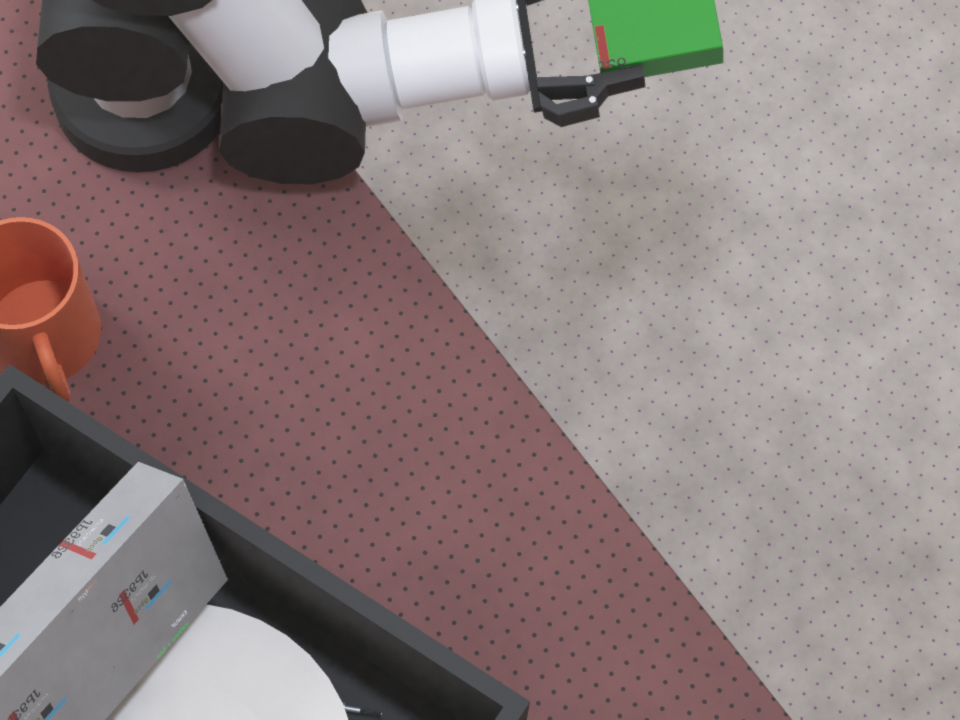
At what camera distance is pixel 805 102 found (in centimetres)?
237.2

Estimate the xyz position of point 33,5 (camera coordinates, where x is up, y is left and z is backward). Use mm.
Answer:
(270, 340, -1576)

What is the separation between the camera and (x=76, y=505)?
1.424 m

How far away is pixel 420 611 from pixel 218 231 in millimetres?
321

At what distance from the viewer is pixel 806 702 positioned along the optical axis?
2110mm

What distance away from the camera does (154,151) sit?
4.905 feet

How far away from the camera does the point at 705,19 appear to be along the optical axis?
4.673 feet

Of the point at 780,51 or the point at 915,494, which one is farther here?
the point at 780,51

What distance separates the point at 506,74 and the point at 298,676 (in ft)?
1.426

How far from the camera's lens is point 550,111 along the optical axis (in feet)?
4.678

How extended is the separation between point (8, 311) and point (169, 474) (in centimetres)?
26.2

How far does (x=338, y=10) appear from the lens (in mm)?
1443

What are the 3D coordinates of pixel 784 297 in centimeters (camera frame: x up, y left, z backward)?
(6.9, -33.6, -227.9)

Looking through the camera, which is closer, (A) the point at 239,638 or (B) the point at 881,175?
(A) the point at 239,638

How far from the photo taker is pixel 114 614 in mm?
1258

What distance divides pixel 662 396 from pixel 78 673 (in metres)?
1.092

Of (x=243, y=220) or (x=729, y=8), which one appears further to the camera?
(x=729, y=8)
